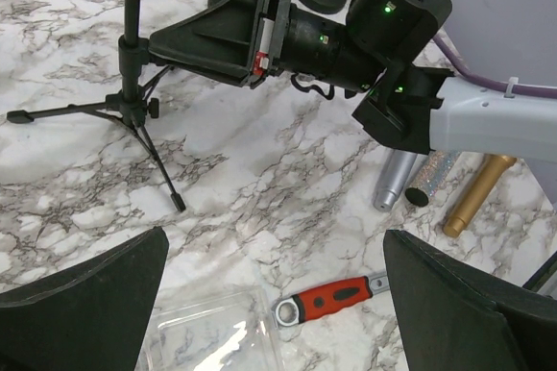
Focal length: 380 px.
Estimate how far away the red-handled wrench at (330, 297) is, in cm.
45.9
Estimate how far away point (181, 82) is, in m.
0.481
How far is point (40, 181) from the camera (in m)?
0.381
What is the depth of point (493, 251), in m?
0.612
